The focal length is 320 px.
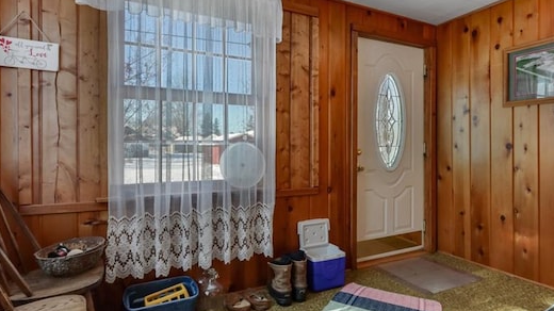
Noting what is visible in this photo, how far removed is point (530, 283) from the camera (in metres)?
2.42

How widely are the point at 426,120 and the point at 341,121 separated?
3.59 ft

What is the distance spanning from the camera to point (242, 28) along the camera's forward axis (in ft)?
6.95

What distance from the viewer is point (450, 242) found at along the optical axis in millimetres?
3098

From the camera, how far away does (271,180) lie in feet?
7.30

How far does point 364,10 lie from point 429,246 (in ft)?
7.64

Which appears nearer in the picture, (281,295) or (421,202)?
(281,295)

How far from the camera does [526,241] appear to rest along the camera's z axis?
2489 mm

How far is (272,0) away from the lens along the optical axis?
2.23m

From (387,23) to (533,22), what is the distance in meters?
1.08

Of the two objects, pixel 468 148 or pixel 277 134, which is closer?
pixel 277 134

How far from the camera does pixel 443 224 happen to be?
3.16m

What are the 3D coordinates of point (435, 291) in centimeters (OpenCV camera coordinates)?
(115, 99, 234)

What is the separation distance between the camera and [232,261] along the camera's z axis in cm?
231

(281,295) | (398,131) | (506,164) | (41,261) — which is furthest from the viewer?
(398,131)

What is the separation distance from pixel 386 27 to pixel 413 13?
27cm

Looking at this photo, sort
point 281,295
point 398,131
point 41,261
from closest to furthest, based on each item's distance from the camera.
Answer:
1. point 41,261
2. point 281,295
3. point 398,131

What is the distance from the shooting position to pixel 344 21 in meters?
2.68

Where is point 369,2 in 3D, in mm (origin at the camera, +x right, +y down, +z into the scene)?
(767, -1270, 2676)

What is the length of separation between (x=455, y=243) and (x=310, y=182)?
1.64 meters

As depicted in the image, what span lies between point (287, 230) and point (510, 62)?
2.22 meters

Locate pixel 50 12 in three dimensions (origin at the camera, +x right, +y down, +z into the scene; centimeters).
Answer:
(-124, -79, 181)

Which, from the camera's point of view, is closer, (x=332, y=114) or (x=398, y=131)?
(x=332, y=114)
